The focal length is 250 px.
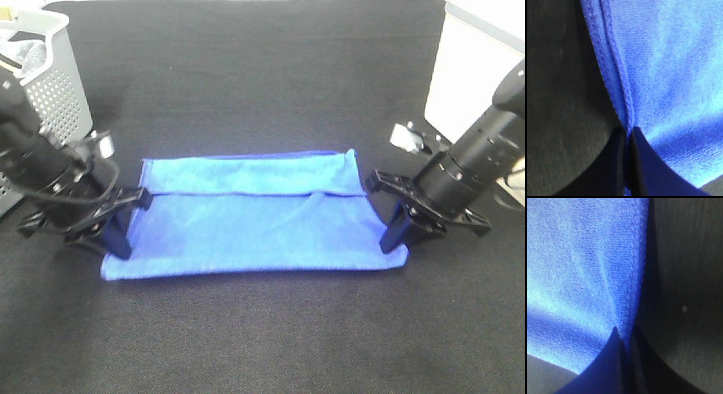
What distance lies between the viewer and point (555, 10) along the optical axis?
0.112 meters

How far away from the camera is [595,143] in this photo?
0.138m

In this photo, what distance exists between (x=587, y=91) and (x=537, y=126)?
30 millimetres

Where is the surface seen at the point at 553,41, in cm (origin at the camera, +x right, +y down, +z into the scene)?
(-3.3, -2.6, 11.6)

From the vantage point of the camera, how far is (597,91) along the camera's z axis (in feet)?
0.424

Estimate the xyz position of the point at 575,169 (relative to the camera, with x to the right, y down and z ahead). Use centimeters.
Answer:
(-2.7, 4.0, 13.9)

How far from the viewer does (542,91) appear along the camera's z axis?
121 millimetres

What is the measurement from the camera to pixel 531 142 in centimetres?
12.7

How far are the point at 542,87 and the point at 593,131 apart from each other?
0.036m

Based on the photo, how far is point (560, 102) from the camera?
125 millimetres

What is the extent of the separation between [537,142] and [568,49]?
5.0 centimetres

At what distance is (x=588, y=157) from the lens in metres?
0.139

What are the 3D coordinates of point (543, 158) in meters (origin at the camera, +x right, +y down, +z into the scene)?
(-0.043, 0.032, 0.132)

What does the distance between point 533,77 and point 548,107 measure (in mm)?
16

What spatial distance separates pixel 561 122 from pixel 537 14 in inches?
2.09

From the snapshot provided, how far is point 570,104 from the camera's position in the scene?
0.416 ft

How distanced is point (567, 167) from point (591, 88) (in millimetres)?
47

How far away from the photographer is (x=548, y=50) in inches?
4.59
